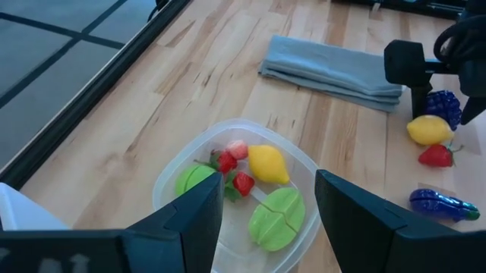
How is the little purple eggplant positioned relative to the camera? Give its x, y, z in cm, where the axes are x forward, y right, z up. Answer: (28.2, 21.9, -7.7)
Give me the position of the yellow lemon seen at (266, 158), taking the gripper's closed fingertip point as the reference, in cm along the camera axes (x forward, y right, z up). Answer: (18.5, 1.5, -0.4)
